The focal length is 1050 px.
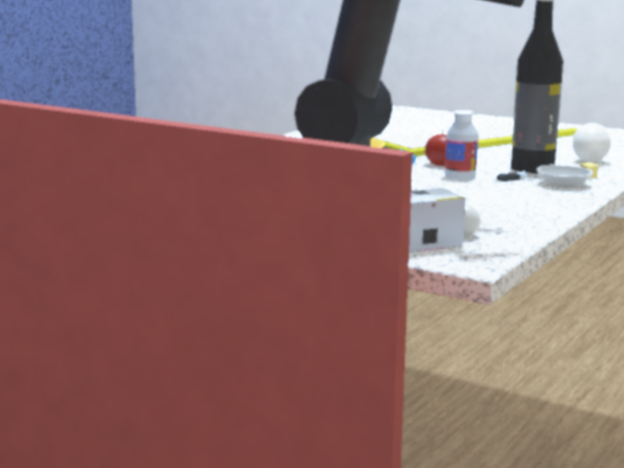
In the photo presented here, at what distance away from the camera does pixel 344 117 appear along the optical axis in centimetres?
154.3

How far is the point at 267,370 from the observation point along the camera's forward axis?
1.088m

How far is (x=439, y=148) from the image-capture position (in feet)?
5.865

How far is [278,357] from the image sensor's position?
1.077m

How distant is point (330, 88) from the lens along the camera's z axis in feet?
5.062

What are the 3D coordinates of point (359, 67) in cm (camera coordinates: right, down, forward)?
(6.9, -24.4, 153.9)

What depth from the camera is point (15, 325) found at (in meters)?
1.284

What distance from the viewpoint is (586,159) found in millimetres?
1839

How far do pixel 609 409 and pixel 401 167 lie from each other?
1.677 metres

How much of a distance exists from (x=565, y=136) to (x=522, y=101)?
0.371 meters

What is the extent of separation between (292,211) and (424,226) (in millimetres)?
341

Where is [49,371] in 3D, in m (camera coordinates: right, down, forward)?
(-0.318, 0.167, 1.270)

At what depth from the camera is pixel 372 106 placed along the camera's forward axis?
1.574 meters

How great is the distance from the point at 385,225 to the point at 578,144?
960 millimetres

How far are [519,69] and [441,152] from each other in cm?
18.9

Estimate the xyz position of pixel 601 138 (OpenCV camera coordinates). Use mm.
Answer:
(502, -165, 1819)

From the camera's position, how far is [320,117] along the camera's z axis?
1.563m
